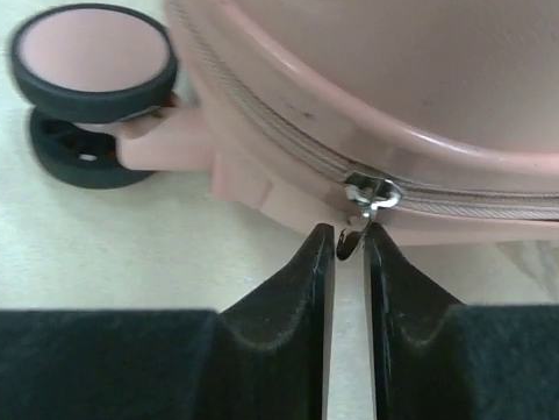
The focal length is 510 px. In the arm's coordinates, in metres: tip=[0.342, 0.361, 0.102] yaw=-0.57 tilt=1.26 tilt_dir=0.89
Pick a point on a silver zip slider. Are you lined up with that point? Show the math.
Silver zip slider: at (375, 192)
Going straight down, the gripper lands at: (349, 242)
Error right in the picture ≈ -0.006 m, after correcting for the viewing angle (in raw pixels, the point is right of the landing spot)
Error up in the picture ≈ 0.002 m
Picture right, in the arm's axes = (cos(yaw), sin(yaw)) = (cos(-0.57), sin(-0.57)) = (0.842, -0.540)
Picture up, in the arm's axes = (-sin(yaw), cos(yaw)) = (0.540, 0.842)
Move = error right * picture right + error up * picture up = -0.006 * (0.842, -0.540) + 0.002 * (0.540, 0.842) = (-0.004, 0.005) m
New position = tip + move = (0.342, 0.361) + (-0.004, 0.005) = (0.338, 0.366) m
Distance to move = sqrt((-0.004)^2 + 0.005^2) = 0.006 m
Lined up (within 0.02 m)? 0.006 < 0.02, so yes
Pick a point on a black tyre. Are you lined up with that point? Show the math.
Black tyre: at (87, 107)
Going straight down, the gripper lands at: (349, 242)
Error right in the picture ≈ -0.081 m
Error up in the picture ≈ 0.043 m
Picture right, in the arm's axes = (cos(yaw), sin(yaw)) = (cos(-0.57), sin(-0.57)) = (0.842, -0.540)
Picture up, in the arm's axes = (-sin(yaw), cos(yaw)) = (0.540, 0.842)
Move = error right * picture right + error up * picture up = -0.081 * (0.842, -0.540) + 0.043 * (0.540, 0.842) = (-0.045, 0.080) m
New position = tip + move = (0.342, 0.361) + (-0.045, 0.080) = (0.297, 0.441) m
Distance to move = sqrt((-0.045)^2 + 0.080^2) = 0.092 m
Lined up (within 0.02 m)? 0.092 >= 0.02, so no
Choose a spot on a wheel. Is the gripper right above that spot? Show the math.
Wheel: at (94, 64)
Going straight down, the gripper lands at: (349, 242)
Error right in the picture ≈ -0.081 m
Error up in the picture ≈ 0.058 m
Picture right, in the arm's axes = (cos(yaw), sin(yaw)) = (cos(-0.57), sin(-0.57)) = (0.842, -0.540)
Picture up, in the arm's axes = (-sin(yaw), cos(yaw)) = (0.540, 0.842)
Move = error right * picture right + error up * picture up = -0.081 * (0.842, -0.540) + 0.058 * (0.540, 0.842) = (-0.037, 0.093) m
New position = tip + move = (0.342, 0.361) + (-0.037, 0.093) = (0.305, 0.454) m
Distance to move = sqrt((-0.037)^2 + 0.093^2) = 0.100 m
Lined up (within 0.02 m)? 0.100 >= 0.02, so no
